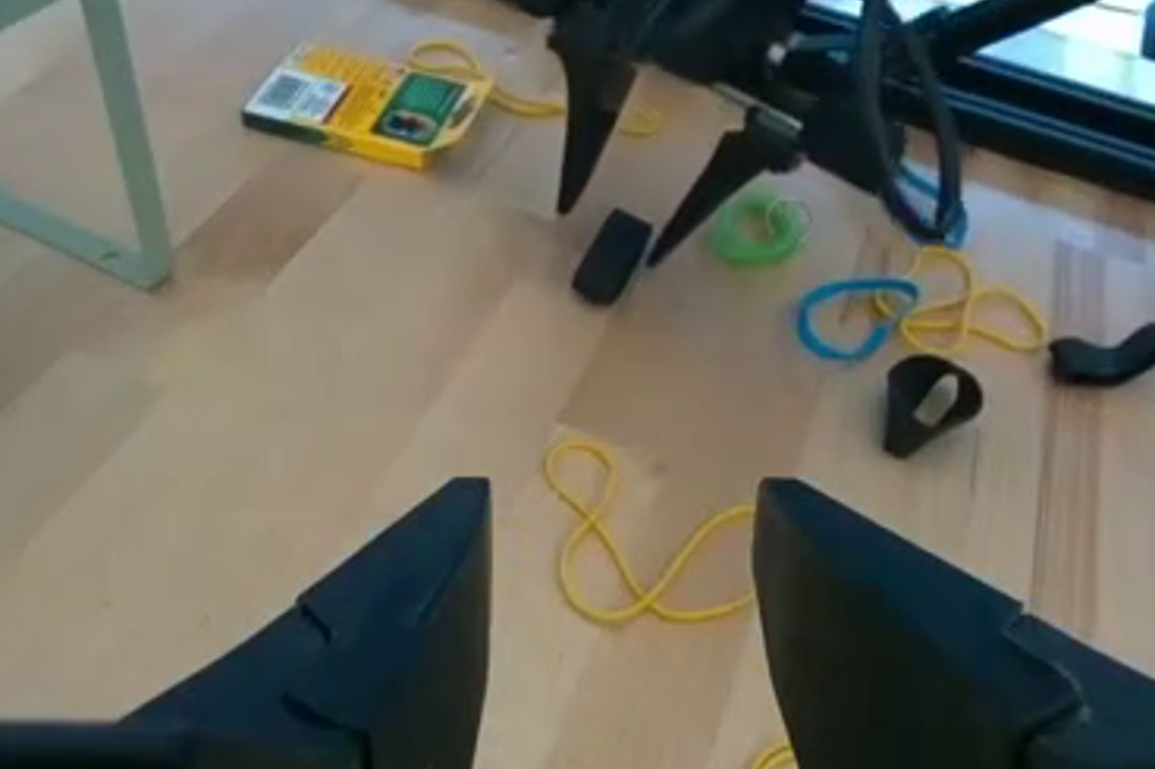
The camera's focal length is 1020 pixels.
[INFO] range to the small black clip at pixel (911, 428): 409 millimeters
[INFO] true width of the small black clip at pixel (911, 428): 34 millimeters
